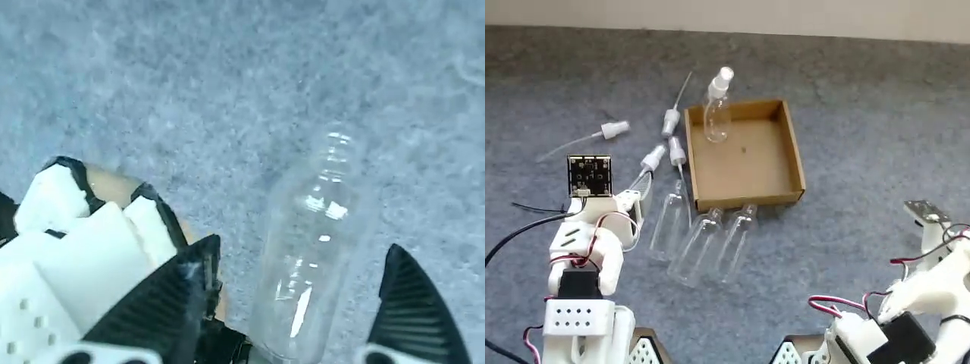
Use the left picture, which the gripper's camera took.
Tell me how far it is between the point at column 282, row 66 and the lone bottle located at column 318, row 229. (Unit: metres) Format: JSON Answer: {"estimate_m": 0.077}
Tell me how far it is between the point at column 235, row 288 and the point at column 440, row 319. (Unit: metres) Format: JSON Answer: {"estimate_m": 0.133}
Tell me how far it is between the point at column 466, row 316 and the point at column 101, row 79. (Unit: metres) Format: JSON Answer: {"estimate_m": 0.207}
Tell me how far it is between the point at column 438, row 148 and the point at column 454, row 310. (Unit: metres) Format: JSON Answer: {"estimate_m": 0.084}
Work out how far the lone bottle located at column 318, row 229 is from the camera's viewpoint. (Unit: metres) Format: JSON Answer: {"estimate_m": 0.165}
